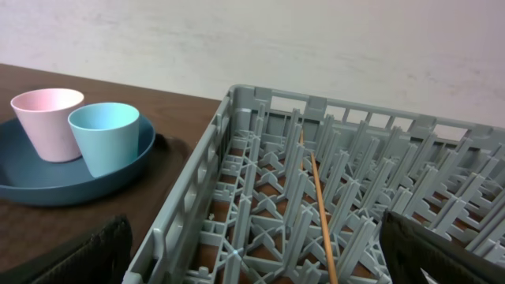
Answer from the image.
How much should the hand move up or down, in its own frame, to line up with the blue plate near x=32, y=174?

down by 10.2cm

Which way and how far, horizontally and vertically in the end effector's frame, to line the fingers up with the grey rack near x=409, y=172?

right by 26.6cm and down by 15.5cm

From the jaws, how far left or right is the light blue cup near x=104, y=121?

left by 19.4cm

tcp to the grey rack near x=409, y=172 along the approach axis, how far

29.8cm

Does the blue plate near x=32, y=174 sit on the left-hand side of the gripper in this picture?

yep

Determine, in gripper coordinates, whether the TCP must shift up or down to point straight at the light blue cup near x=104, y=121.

down

